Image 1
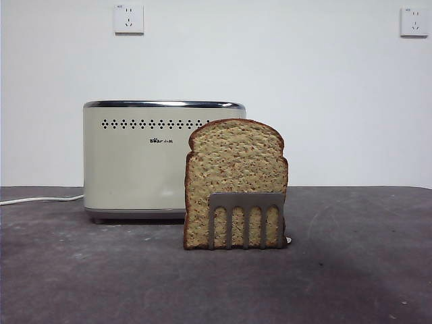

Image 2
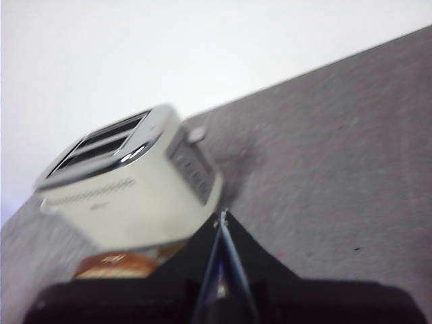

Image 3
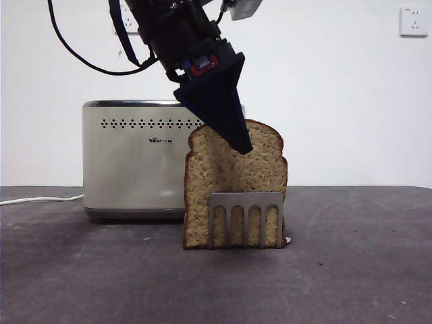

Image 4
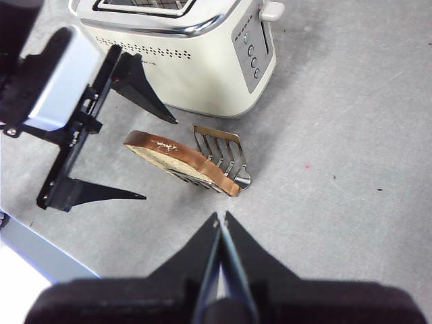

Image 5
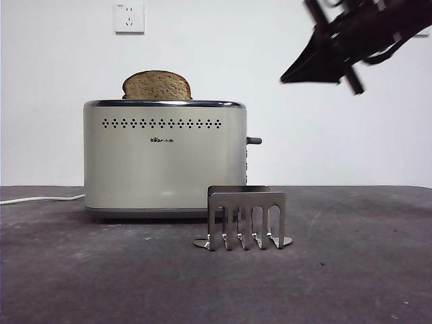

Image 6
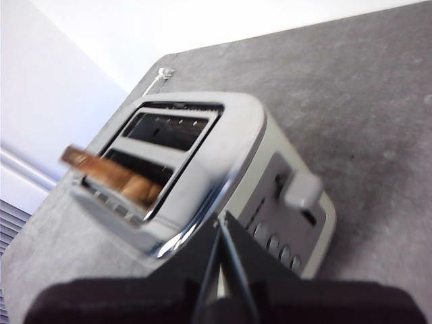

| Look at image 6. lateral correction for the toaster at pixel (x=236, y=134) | right |
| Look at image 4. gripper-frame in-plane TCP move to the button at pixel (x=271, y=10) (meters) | 0.061 to the right, then 0.108 up |
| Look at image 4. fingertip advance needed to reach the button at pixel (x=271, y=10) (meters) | 0.307 |
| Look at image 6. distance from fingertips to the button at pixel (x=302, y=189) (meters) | 0.113 |
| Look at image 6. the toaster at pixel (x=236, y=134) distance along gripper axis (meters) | 0.111 |
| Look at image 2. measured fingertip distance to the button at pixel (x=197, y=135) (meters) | 0.324 |
